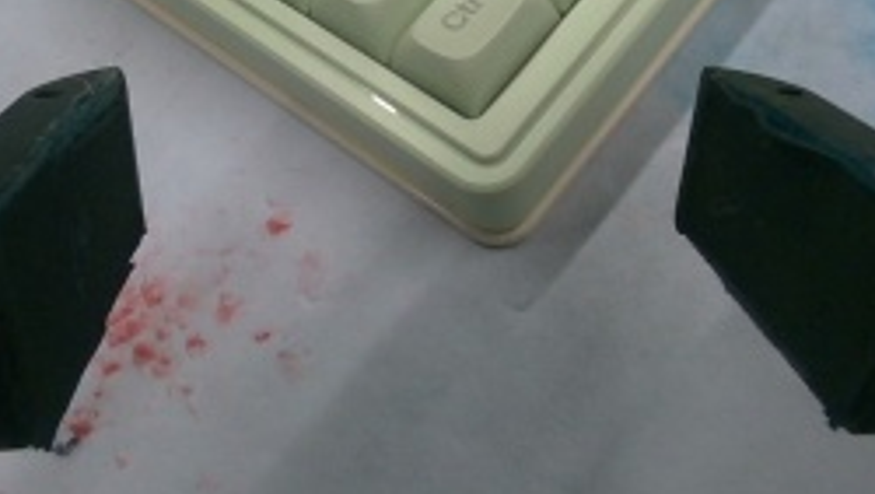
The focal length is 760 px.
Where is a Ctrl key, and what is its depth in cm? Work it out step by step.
Pixel: (477, 33)
Endpoints: (432, 1), (515, 71)
Size in the image = √((515 − 432)² + (71 − 1)²) = 109 px
True size ≈ 1.7 cm
Distance from the camera = focal length × true size / size in the image = 760 × 1.7 / 109 = 11.9 cm
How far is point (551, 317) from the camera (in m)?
0.123
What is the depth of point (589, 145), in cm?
12.9
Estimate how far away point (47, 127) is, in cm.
8.6
